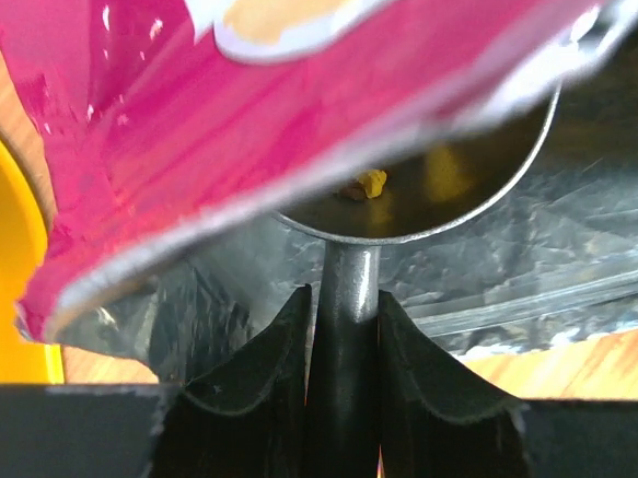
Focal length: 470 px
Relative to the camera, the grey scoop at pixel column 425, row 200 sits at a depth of 13 centimetres.
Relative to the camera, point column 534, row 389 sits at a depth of 31 centimetres.
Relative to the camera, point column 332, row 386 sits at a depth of 11 centimetres.
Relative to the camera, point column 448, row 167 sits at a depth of 13 centimetres.
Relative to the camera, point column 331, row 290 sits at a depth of 12 centimetres.
